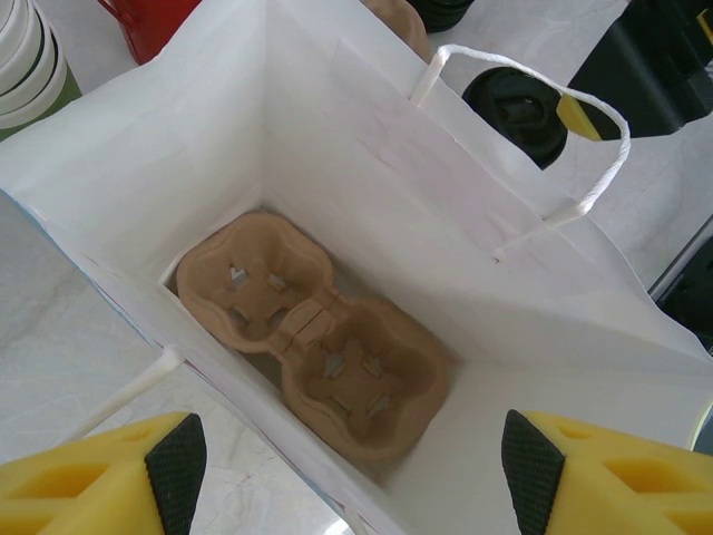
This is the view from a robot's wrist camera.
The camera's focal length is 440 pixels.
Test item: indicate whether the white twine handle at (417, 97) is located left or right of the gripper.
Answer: right
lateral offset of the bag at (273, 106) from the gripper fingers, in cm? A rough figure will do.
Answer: left: 4 centimetres
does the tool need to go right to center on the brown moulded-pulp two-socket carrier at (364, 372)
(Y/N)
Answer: Y
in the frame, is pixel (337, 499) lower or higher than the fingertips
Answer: lower
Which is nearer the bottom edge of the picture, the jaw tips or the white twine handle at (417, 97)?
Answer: the jaw tips
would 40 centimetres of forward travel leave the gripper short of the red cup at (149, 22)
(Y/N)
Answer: N
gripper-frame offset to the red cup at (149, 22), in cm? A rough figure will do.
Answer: left: 15 centimetres / up: 10 centimetres / forward: 31 centimetres
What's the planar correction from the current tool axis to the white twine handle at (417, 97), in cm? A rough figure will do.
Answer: right: 2 centimetres / up: 6 centimetres
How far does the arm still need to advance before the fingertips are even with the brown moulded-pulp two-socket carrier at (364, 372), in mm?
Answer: 213 millimetres
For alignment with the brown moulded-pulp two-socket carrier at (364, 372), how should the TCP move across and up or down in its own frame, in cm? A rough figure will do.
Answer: right: 1 centimetre, down: 16 centimetres
